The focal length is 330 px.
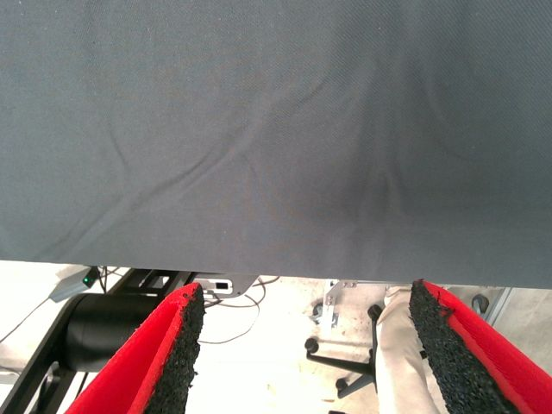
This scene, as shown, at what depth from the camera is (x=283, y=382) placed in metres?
2.004

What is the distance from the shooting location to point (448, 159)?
188mm

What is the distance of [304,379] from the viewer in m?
1.977

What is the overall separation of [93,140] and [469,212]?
23.1cm

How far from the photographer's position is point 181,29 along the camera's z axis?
160mm

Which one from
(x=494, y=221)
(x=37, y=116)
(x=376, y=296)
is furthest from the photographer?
(x=376, y=296)

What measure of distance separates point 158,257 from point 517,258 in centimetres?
24.8

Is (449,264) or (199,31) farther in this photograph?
(449,264)

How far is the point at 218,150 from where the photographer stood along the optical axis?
0.193 metres

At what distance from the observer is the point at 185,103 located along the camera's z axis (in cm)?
17.8

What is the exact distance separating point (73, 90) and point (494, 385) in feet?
0.702

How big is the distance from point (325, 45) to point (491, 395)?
6.02 inches

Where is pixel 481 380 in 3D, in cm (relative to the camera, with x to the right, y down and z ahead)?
(4.0, 3.3, 6.5)

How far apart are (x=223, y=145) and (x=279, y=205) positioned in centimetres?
5.1

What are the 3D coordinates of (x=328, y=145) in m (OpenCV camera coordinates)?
(0.028, -0.038, 0.188)

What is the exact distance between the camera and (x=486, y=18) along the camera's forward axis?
152mm

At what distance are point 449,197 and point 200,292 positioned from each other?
0.549 ft

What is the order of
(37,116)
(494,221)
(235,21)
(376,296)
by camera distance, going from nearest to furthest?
(235,21), (37,116), (494,221), (376,296)

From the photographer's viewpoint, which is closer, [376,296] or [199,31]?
[199,31]

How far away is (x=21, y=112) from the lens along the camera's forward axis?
0.606ft

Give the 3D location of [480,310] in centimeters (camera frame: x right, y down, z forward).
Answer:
(85.8, 40.9, 138.9)

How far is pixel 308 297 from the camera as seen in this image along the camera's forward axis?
1587 mm
